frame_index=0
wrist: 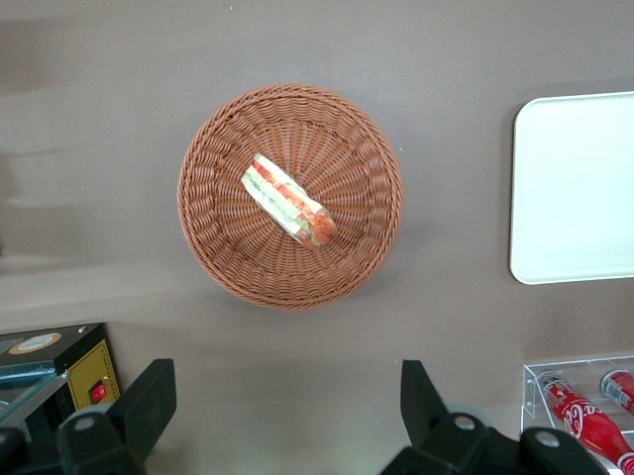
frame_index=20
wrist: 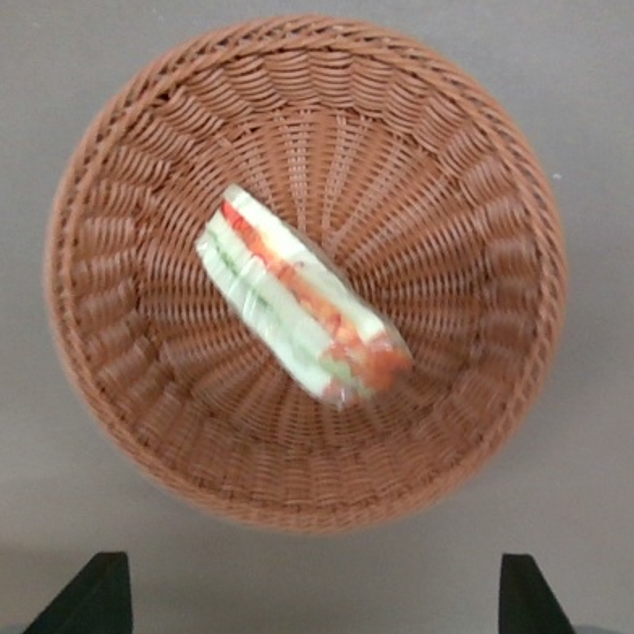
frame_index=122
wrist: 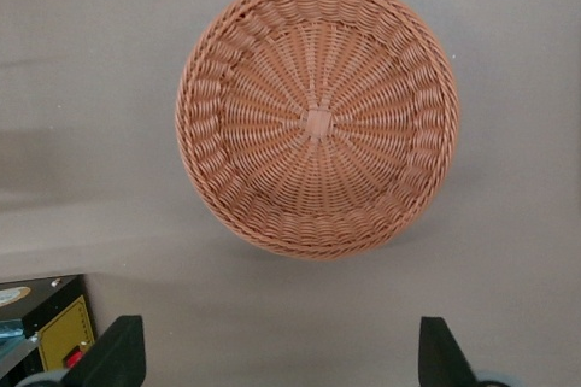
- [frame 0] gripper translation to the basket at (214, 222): 13.5 cm to the left, 1.6 cm up and 38.9 cm forward
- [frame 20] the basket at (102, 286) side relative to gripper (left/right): left
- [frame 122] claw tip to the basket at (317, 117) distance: 38.1 cm
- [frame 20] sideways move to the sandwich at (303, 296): 1.8 cm to the left
